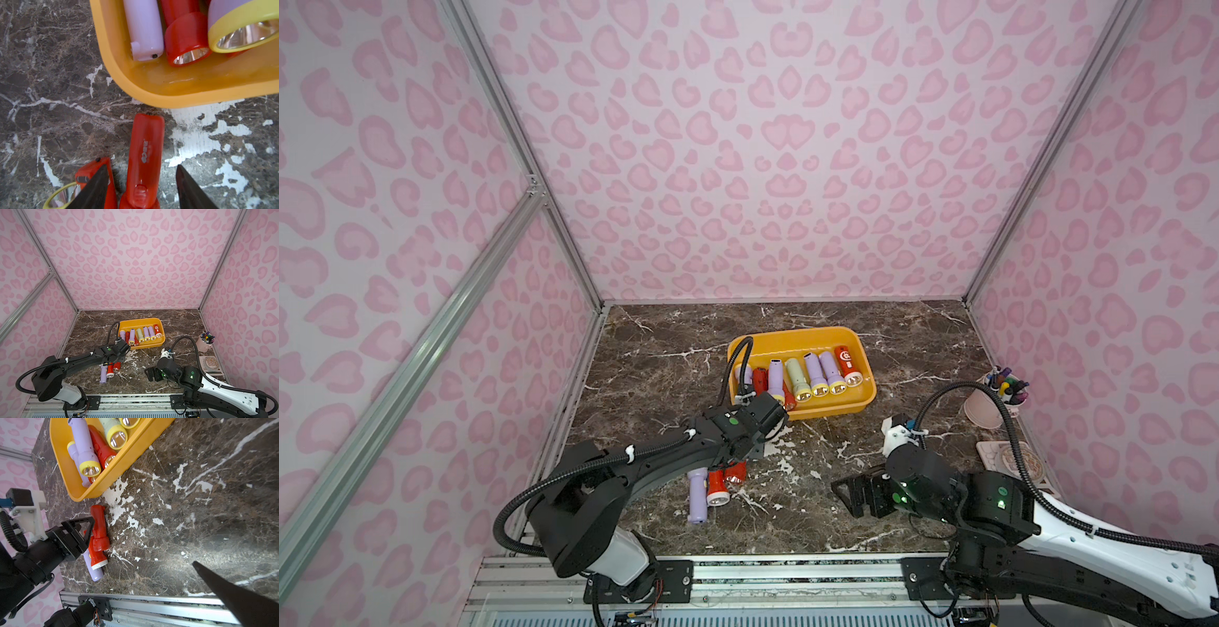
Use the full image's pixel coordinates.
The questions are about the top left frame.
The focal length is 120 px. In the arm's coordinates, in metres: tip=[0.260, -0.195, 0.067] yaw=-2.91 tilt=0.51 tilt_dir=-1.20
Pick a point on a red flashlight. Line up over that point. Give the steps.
Red flashlight: pixel (146, 145)
Going straight down, the gripper lands at: (143, 160)
Offset right in the picture: about 0.003 m
Offset up in the picture: about 0.014 m
Picture right, in the arm's axes = (cos(yaw), sin(yaw)) = (cos(-2.91), sin(-2.91)) = (-0.973, -0.230)
Picture up, in the arm's axes = (-sin(yaw), cos(yaw)) = (0.230, -0.973)
Move = offset right * picture right + offset up * picture up = 0.003 * (-0.973, -0.230) + 0.014 * (0.230, -0.973) = (0.000, -0.014) m
New position = tip + move = (0.260, -0.195) + (0.000, -0.014) = (0.260, -0.209) m
Distance to move = sqrt(0.000^2 + (-0.014)^2) = 0.014 m
Already lined up (within 0.02 m)? 0.014 < 0.02, so yes
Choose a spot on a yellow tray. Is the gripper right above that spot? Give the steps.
Yellow tray: pixel (158, 101)
Going straight down, the gripper lands at: (143, 160)
Offset right in the picture: about 0.013 m
Offset up in the picture: about 0.051 m
Picture right, in the arm's axes = (cos(yaw), sin(yaw)) = (cos(-2.91), sin(-2.91)) = (-0.973, -0.230)
Picture up, in the arm's axes = (-sin(yaw), cos(yaw)) = (0.230, -0.973)
Move = offset right * picture right + offset up * picture up = 0.013 * (-0.973, -0.230) + 0.051 * (0.230, -0.973) = (-0.001, -0.053) m
New position = tip + move = (0.260, -0.195) + (-0.001, -0.053) = (0.259, -0.248) m
Distance to move = sqrt((-0.001)^2 + (-0.053)^2) = 0.053 m
Lined up (within 0.02 m)? 0.053 >= 0.02, so no
